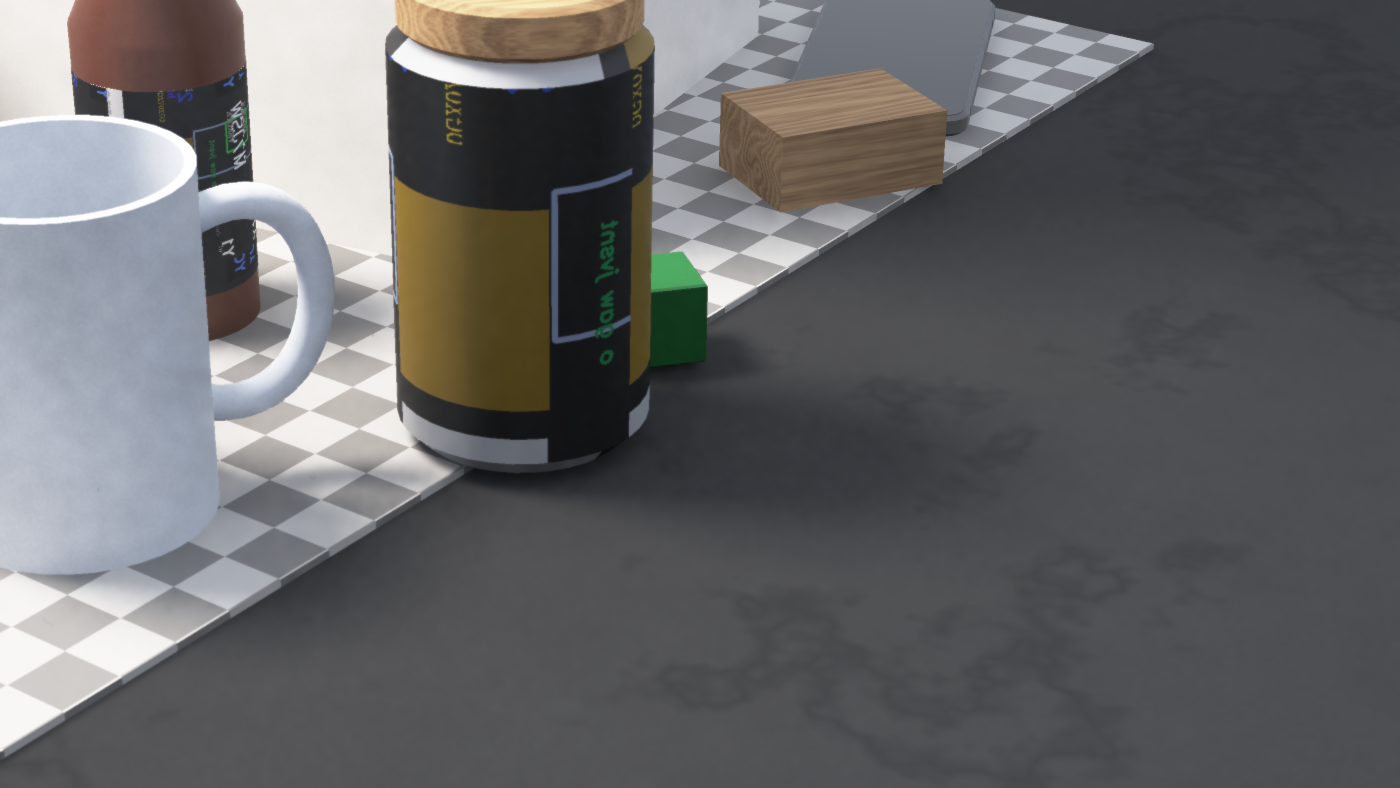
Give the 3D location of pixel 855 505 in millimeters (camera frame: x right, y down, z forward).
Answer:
(43, 31, 724)

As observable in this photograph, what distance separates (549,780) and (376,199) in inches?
11.83

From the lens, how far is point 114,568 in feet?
2.23

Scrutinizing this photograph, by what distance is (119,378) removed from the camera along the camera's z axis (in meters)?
0.66

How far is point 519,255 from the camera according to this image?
2.279ft

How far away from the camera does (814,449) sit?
2.469 feet

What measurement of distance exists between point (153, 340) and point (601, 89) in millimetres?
132

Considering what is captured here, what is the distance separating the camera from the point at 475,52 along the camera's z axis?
67.3cm

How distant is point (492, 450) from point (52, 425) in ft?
0.41

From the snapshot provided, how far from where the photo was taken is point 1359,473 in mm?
747

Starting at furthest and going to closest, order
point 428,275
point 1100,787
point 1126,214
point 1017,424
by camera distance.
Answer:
point 1126,214 → point 1017,424 → point 428,275 → point 1100,787

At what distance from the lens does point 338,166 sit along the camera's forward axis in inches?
33.65

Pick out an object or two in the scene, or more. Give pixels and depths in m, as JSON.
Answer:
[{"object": "block", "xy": [831, 139], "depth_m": 0.898}, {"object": "phone", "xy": [906, 47], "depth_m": 1.030}]

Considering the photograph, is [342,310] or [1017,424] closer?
[1017,424]

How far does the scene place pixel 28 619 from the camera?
658 mm

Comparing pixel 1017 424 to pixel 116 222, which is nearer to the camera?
pixel 116 222

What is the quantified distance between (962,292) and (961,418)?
89mm

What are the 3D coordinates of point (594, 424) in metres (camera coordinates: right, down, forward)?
(-0.029, 0.008, 0.725)
